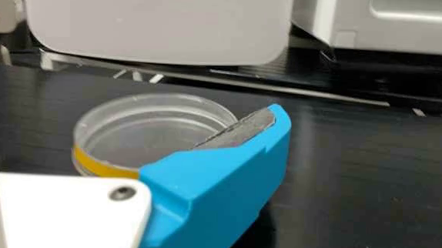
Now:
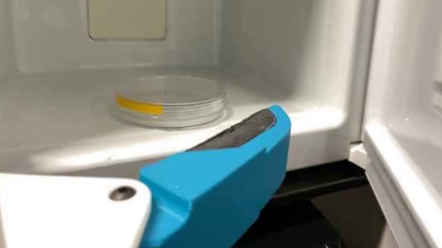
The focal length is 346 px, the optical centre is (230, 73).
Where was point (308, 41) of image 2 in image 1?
out of view
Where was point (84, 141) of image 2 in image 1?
[403, 9]
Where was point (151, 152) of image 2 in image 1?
out of view
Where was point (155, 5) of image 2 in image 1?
out of view
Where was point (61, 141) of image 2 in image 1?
[388, 8]
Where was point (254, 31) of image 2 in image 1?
out of view
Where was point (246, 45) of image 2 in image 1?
out of view
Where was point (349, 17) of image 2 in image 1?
out of view
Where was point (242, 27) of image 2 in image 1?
out of view
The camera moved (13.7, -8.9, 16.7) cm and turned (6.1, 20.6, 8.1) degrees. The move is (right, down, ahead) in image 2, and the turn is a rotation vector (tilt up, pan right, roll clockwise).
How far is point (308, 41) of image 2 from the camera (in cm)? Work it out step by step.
Same point in image 1: out of view, so can't triangulate
Depth by eye ≈ 31.4 cm
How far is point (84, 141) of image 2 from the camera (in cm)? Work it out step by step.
Same point in image 1: (403, 9)
Lens distortion: small
Corrected for the turn = (403, 9) rotated by (-6.1, -20.6, -8.1) degrees = (258, 38)
Shift in x = 258 − 84 = 174 px
Pixels from centre = 258 − 230 = 28 px
Depth = (focal length × move right − pixels from centre × move ahead) / shift = (346 × 13.7 − 28 × 16.7) / 174 = (4740.2 − 467.6) / 174 = 4272.6 / 174 = 24.6 cm
